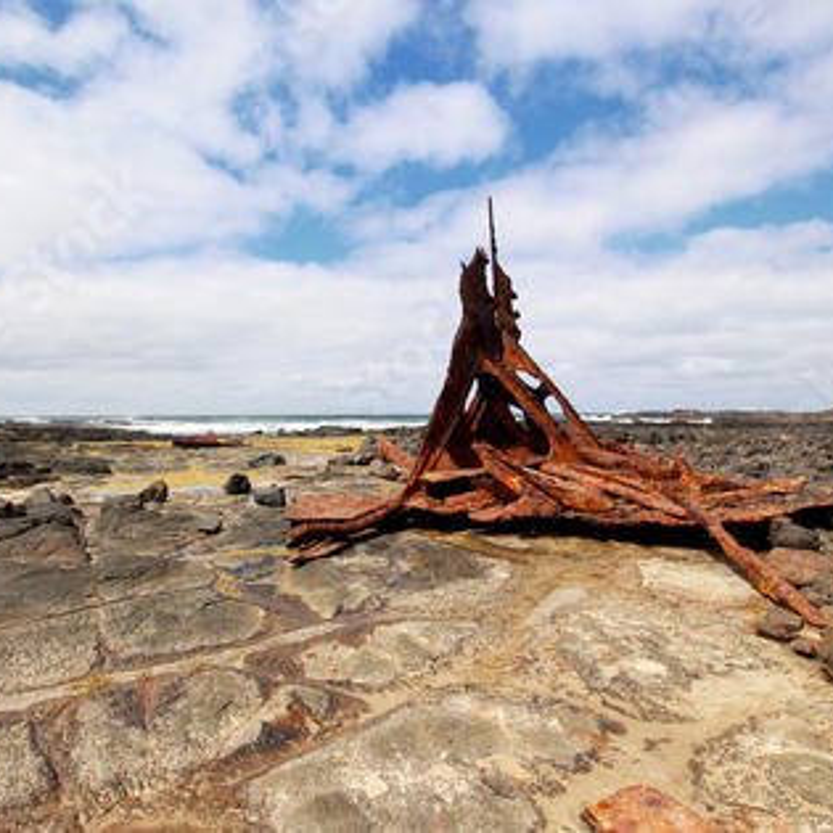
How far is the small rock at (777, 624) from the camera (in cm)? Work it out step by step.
Edge pixels: (765, 614), (802, 629)
Real span ≈ 25.5 cm
Apparent span = sqrt((802 - 765)^2 + (629 - 614)^2) = 40 px
Focal length ≈ 550 px
Depth = focal length * real span / apparent span = 550 * 25.5 / 40 = 350.6 cm
